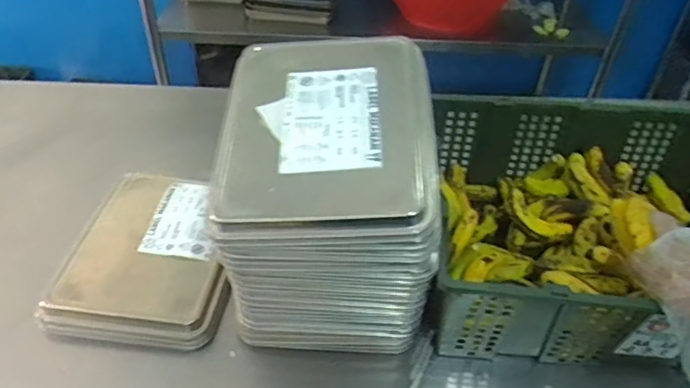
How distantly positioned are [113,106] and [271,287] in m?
0.72

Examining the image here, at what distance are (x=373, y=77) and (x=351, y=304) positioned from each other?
0.866 ft

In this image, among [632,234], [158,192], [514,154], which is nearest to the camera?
[632,234]

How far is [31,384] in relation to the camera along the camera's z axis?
673 millimetres

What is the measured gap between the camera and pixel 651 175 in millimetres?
1015

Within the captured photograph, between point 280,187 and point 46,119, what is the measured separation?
0.79 metres

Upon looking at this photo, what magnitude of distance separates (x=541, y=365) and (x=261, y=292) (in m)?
0.39

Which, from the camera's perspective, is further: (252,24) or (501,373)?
(252,24)

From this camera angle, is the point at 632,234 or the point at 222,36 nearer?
the point at 632,234

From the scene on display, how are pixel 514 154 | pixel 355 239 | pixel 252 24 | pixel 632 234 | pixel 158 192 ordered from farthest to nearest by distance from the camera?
pixel 252 24 > pixel 514 154 > pixel 158 192 > pixel 632 234 > pixel 355 239

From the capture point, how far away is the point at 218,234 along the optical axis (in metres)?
0.54

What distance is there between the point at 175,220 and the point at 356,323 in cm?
32.4

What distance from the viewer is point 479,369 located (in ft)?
2.41

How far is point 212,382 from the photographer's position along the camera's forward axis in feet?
2.22

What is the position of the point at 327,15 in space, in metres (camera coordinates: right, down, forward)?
(-0.065, -0.652, 2.007)

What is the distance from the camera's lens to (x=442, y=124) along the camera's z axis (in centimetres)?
93.4

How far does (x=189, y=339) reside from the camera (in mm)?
704

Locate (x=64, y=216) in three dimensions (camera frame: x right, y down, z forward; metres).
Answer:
(-0.438, 0.035, 0.859)

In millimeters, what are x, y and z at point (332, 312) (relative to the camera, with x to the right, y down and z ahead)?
(-16, 142, 661)

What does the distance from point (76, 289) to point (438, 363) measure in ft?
1.61

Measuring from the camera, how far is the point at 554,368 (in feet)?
2.36

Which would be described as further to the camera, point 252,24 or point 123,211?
point 252,24

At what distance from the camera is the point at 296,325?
680mm
